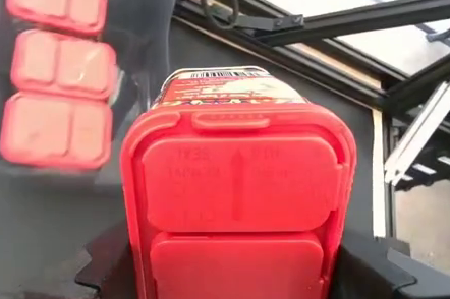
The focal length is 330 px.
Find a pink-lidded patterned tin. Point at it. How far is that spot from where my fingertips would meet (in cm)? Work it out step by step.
Where the fingertips would meet: pixel (223, 226), depth ≈ 11.0 cm
Pink-lidded patterned tin: pixel (236, 206), depth ≈ 6.9 cm
Forward = object depth - fingertip depth = 6.9 - 11.0 = -4.1 cm
Right of the fingertips ≈ -0.1 cm
Down from the fingertips ≈ -1.1 cm
Straight-line distance = √(forward² + right² + down²) = √((-4.1)² + (-0.1)² + (-1.1)²) = 4.2 cm
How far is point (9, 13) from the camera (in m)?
0.235
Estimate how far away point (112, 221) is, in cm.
29.9
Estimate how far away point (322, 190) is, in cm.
6.7
